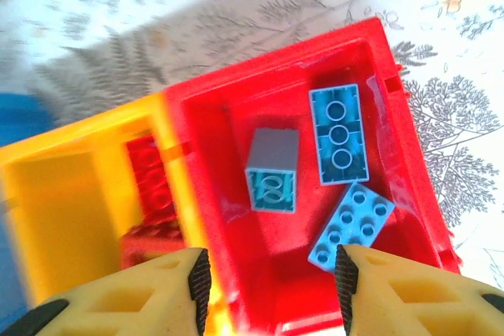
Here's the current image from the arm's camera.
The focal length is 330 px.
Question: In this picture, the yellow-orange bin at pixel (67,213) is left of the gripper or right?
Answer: Left

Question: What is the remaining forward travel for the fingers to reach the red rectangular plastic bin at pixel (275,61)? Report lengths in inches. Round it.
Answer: About 4 in

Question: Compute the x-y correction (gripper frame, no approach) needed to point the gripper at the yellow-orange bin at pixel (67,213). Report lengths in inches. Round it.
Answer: 6 in left, 3 in down

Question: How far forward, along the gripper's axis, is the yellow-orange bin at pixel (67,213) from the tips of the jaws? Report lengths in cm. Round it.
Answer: About 11 cm

